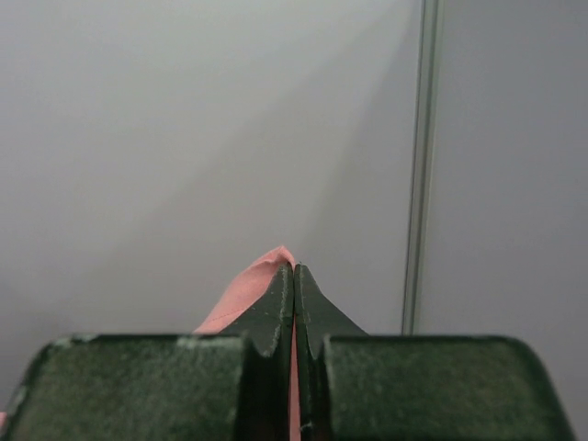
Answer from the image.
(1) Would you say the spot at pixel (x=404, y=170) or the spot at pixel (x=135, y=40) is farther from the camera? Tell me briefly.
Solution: The farther one is the spot at pixel (x=404, y=170).
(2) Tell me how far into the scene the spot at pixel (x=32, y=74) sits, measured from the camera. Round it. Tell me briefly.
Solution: Roughly 63 centimetres from the viewpoint.
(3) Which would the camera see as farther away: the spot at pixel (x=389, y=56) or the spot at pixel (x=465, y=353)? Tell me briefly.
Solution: The spot at pixel (x=389, y=56) is further.
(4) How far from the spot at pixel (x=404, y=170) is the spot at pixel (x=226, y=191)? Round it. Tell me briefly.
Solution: Somewhere around 36 centimetres.
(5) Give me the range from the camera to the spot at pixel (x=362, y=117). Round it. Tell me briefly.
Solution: Approximately 70 centimetres.
